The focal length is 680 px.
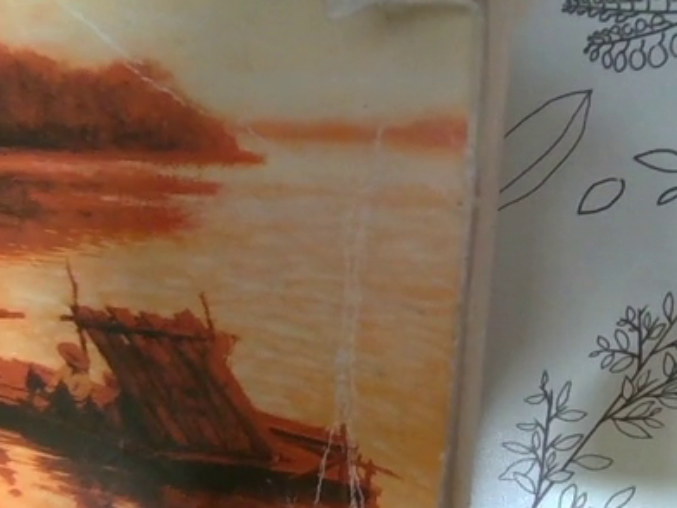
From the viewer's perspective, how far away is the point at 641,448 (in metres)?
0.097

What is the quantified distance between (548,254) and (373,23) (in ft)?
0.145

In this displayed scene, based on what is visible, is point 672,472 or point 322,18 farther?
point 672,472

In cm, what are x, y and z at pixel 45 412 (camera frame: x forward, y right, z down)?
(9.7, -4.2, 2.3)

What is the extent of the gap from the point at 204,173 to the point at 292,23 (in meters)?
0.019

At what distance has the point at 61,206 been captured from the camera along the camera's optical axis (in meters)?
0.086

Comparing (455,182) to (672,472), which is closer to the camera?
(455,182)

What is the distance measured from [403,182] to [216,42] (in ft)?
0.080

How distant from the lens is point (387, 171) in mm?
68

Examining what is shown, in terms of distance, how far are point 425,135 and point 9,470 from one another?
0.083 m

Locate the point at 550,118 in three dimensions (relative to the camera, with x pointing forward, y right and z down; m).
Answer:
(0.089, 0.028, -0.018)

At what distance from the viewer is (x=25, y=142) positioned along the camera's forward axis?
0.085 metres

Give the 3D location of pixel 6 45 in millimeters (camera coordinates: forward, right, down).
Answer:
(82, -40, -25)

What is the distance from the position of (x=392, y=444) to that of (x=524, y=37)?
0.054m

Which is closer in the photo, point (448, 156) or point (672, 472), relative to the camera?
point (448, 156)

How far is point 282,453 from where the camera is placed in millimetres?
83

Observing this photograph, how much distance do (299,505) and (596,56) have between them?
0.224 ft

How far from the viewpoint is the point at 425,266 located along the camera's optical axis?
6.9cm

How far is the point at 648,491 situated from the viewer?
9.8 centimetres

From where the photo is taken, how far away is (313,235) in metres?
0.073

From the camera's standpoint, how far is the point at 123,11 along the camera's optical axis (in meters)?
0.075
